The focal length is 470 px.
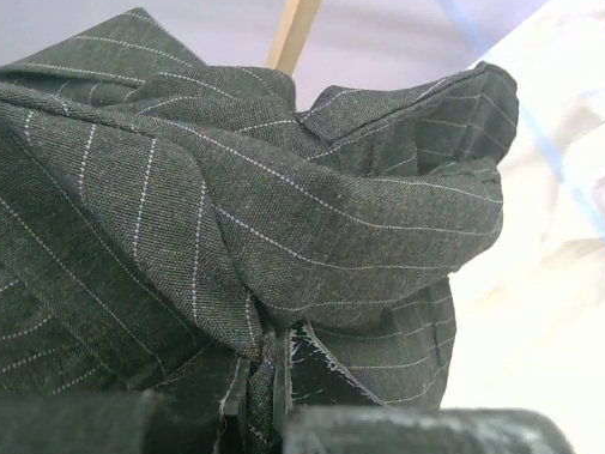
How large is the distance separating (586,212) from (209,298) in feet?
1.624

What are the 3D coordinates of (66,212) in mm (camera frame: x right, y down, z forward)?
(-50, -3, 98)

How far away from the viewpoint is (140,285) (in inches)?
4.09

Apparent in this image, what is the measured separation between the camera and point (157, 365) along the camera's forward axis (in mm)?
107

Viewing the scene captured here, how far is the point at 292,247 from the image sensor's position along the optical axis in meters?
0.103

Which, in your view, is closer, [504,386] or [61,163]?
[61,163]

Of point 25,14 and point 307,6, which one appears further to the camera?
point 25,14

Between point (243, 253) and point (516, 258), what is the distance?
22.00 inches

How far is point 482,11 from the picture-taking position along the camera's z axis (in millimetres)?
585

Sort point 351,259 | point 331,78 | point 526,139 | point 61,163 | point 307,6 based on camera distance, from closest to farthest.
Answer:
point 61,163 → point 351,259 → point 307,6 → point 526,139 → point 331,78

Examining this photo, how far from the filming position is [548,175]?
0.520m

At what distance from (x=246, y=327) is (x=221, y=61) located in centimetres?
56.6

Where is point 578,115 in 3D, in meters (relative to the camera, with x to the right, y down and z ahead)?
(0.273, -0.111, 0.460)

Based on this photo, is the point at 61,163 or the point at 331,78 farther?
the point at 331,78

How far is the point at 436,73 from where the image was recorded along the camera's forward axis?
66.3 cm

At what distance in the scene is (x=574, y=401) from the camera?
20.34 inches

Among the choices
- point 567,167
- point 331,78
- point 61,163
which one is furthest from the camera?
point 331,78

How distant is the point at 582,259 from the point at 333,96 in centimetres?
47.8

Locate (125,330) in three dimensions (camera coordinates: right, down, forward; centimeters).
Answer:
(-4.0, 2.3, 10.3)

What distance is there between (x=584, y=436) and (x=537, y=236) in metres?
0.219

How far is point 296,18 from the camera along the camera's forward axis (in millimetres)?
273

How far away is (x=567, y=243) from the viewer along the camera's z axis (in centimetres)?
50.9
